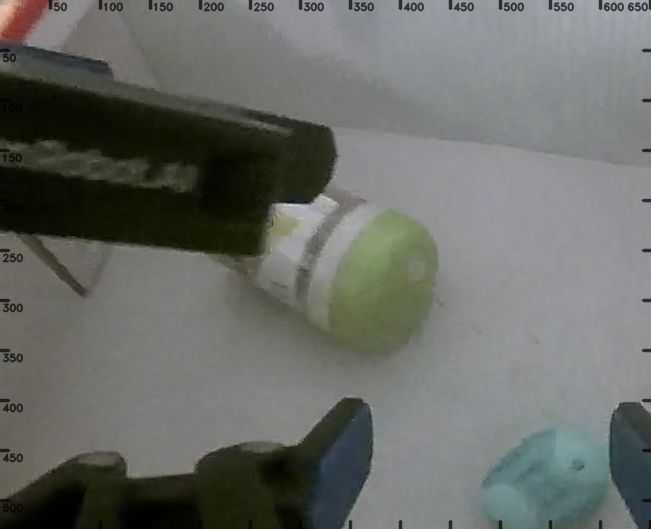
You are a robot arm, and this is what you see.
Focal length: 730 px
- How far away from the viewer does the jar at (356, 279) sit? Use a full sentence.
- From the look of it, the jar at (356, 279) is 22 cm from the camera.
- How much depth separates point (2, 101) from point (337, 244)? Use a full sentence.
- The camera's distance to point (337, 244) is greater than its distance to point (2, 101) by 15 cm.
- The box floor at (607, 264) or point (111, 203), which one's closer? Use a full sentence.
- Looking at point (111, 203) and the box floor at (607, 264), what sits nearer the lens is point (111, 203).
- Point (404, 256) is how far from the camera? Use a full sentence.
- Point (404, 256) is at a depth of 23 cm.
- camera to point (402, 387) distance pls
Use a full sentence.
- Point (402, 387) is at a depth of 24 cm.
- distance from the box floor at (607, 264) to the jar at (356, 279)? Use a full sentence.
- The estimated distance from the jar at (356, 279) to the box floor at (607, 264) is 9 cm.
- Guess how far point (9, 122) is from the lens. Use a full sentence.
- The depth at point (9, 122) is 8 cm.
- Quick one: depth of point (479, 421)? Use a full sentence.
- The range from the camera to point (479, 421) is 23 cm.
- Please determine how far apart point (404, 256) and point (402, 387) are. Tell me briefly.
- Straight-line distance, point (404, 256) to point (402, 387): 5 cm.
